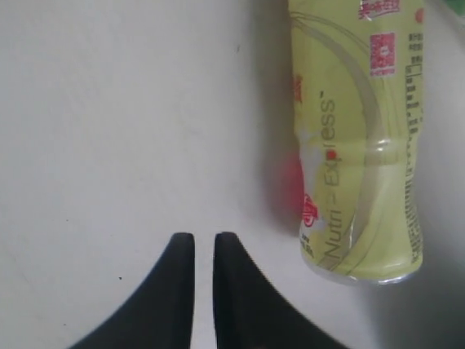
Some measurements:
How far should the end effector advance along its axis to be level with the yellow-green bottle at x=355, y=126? The remaining forward travel before the fingers are even with the yellow-green bottle at x=355, y=126 is 8.5 centimetres.
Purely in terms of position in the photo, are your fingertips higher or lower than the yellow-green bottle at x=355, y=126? In the photo, the fingertips appear lower than the yellow-green bottle at x=355, y=126.
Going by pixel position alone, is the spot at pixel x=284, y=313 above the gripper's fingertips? No.
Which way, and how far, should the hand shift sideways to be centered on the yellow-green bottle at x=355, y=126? The off-center distance of the yellow-green bottle at x=355, y=126 from the gripper centerline is 7.3 centimetres right.
